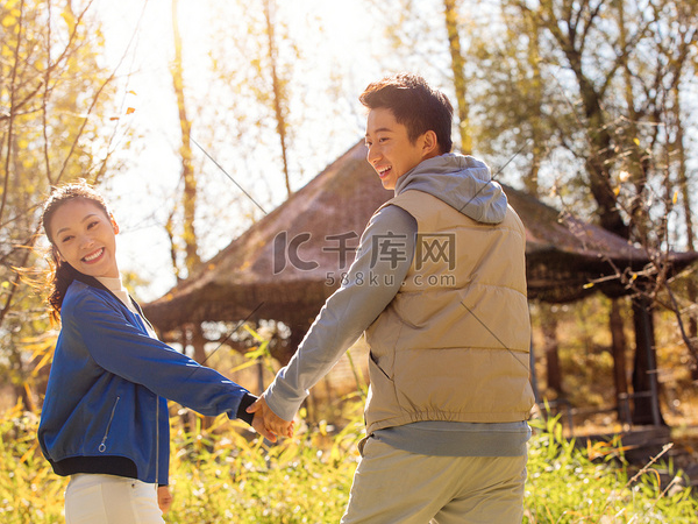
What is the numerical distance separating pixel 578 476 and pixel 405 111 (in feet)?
10.9

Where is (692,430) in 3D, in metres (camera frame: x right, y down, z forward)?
(6.87, 3.36, 15.10)

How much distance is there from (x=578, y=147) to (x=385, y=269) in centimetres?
1189

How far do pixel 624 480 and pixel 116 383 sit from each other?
11.9ft

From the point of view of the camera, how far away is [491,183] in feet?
7.24

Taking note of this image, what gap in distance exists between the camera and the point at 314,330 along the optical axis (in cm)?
213

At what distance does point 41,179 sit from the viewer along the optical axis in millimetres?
11972

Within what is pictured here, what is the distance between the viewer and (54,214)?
2.55m

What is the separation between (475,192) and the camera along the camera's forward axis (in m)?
2.13

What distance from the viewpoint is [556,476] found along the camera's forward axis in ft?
14.6

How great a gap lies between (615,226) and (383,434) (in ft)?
40.0

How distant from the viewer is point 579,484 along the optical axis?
14.3ft

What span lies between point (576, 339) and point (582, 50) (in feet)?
36.8

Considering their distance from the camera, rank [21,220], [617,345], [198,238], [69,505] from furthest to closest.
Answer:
1. [617,345]
2. [198,238]
3. [21,220]
4. [69,505]

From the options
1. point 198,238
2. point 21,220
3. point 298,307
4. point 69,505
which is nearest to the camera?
point 69,505

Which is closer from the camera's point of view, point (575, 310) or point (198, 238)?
point (198, 238)

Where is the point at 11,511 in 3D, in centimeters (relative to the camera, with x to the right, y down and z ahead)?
(-197, 146, 449)

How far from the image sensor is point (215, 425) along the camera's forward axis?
193 inches

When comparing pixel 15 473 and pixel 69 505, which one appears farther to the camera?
pixel 15 473

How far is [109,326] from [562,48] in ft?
41.6

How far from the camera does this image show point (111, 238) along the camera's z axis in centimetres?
256

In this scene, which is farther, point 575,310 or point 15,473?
point 575,310

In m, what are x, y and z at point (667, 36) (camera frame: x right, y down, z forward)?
(5.54, -3.92, 13.13)
